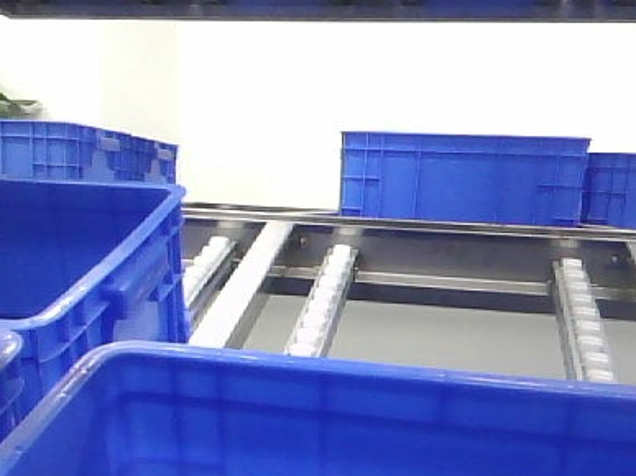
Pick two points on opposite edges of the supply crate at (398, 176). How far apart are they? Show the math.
Physical size ≈ 41.4 cm
Opposite edges: (343, 172), (583, 182)
Apparent size = √((583 - 343)² + (182 - 172)²) = 240 px
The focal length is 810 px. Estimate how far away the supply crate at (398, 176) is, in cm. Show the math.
Depth = focal length × physical size / apparent size = 810 × 41.4 / 240 = 139.7 cm
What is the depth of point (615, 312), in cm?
97.9
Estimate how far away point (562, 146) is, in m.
1.389
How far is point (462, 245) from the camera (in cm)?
110.7
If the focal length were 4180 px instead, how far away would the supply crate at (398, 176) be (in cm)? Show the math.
Depth = focal length × physical size / apparent size = 4180 × 41.4 / 240 = 721.0 cm
